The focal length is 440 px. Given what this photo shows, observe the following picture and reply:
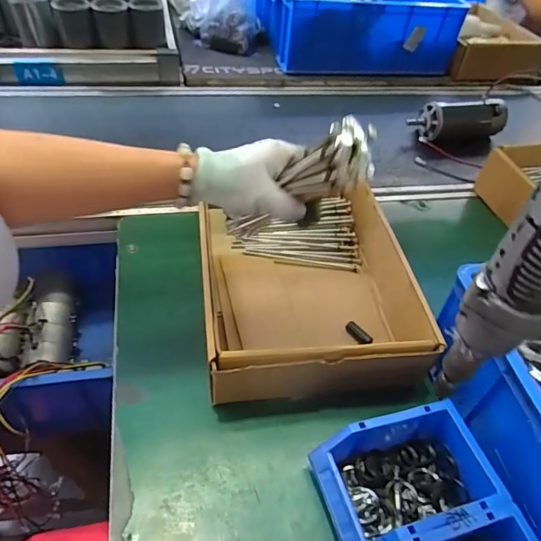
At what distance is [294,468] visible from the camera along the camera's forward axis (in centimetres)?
47.4

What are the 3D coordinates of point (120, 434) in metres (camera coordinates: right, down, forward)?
(-0.167, 0.182, 0.481)

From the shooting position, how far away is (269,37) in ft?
4.041

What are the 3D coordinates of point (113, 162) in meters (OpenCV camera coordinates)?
(-0.134, -0.091, 0.376)

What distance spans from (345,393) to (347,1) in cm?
96.3

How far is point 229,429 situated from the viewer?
0.490 metres

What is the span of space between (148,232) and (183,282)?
13.0 centimetres

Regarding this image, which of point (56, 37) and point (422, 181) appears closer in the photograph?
point (422, 181)

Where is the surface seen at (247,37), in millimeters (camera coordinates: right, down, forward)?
(-62, -623, 1205)

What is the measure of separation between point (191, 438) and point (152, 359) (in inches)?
4.28

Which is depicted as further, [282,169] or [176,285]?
[176,285]

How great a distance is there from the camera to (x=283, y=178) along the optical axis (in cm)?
40.5

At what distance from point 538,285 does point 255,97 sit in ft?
3.300

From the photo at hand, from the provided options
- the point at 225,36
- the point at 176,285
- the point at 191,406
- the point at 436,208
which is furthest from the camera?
the point at 225,36

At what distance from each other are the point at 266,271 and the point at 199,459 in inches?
11.12

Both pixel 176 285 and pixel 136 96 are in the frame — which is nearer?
pixel 176 285

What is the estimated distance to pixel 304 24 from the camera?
1.105m

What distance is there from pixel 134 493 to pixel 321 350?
0.242 metres

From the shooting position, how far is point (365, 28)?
3.689 ft

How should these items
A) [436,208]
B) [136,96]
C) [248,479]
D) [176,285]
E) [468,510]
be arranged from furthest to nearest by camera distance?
1. [136,96]
2. [436,208]
3. [176,285]
4. [248,479]
5. [468,510]

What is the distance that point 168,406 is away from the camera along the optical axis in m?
0.504

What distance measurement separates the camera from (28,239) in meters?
0.710

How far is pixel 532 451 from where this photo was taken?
1.435 feet
